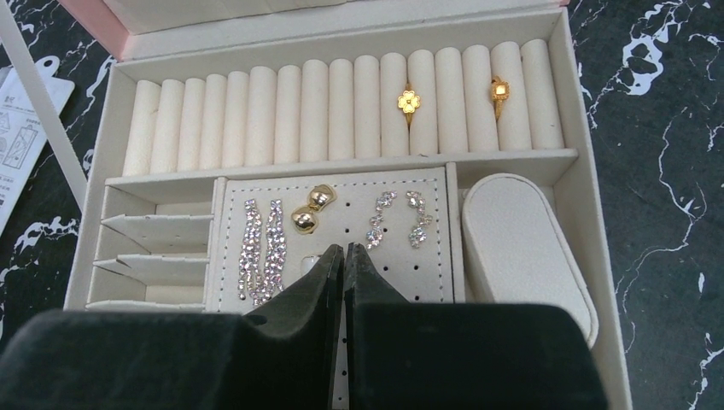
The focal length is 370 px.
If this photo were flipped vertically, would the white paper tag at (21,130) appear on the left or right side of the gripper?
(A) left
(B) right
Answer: (A) left
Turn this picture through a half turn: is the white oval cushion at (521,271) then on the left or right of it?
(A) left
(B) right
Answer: (A) left
